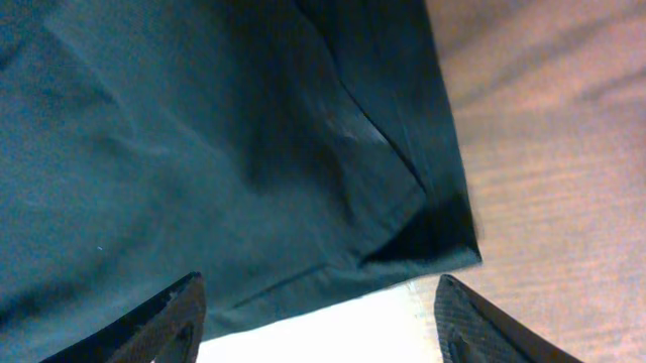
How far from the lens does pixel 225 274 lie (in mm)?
165

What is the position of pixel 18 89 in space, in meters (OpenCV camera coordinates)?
(-0.126, -0.038, 0.135)

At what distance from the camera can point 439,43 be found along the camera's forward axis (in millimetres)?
123

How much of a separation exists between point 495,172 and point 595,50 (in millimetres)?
57

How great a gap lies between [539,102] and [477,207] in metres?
0.050

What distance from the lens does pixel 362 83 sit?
0.425 feet

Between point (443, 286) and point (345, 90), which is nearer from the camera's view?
point (443, 286)

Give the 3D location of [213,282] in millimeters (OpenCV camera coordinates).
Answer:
(-55, 53, 168)

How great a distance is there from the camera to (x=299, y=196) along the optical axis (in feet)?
0.486

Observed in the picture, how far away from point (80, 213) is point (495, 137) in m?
0.191

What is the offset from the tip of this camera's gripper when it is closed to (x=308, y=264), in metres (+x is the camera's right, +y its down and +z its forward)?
(-0.006, 0.007, 0.067)

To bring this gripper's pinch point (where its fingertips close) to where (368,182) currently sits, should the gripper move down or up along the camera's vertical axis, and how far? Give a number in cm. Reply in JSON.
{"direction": "up", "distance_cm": 3.4}

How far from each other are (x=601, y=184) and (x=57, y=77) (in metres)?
0.235

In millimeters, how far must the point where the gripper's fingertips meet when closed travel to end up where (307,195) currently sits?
60

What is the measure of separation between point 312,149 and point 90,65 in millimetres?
95

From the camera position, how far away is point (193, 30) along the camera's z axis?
4.83 inches

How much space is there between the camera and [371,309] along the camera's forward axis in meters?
0.171

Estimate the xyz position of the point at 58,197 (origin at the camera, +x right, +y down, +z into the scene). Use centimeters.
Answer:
(-12.2, 0.8, 15.1)

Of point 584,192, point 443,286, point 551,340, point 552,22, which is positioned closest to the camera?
point 443,286

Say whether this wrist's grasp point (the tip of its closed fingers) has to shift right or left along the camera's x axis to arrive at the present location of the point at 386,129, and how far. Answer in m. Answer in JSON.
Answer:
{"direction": "right", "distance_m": 0.028}

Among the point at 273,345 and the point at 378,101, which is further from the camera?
the point at 273,345

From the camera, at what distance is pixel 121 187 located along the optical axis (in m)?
0.149

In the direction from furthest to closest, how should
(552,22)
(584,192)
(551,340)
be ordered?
(551,340) → (584,192) → (552,22)

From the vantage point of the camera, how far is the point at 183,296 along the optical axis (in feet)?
0.262

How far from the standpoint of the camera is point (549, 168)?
139 millimetres

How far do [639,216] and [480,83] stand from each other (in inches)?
3.89

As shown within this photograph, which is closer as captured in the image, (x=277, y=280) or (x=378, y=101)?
(x=378, y=101)
